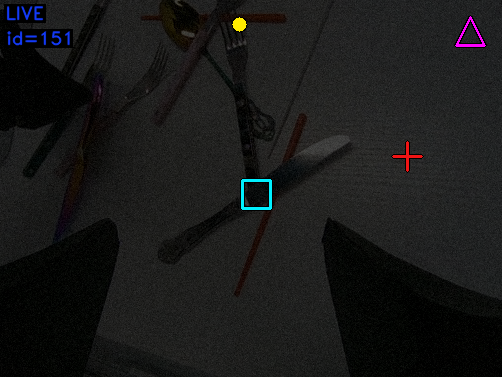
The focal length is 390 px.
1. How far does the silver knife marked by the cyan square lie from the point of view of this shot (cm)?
37.5 cm
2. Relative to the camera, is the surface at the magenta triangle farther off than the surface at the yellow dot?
no
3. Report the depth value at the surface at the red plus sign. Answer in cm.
34.0 cm
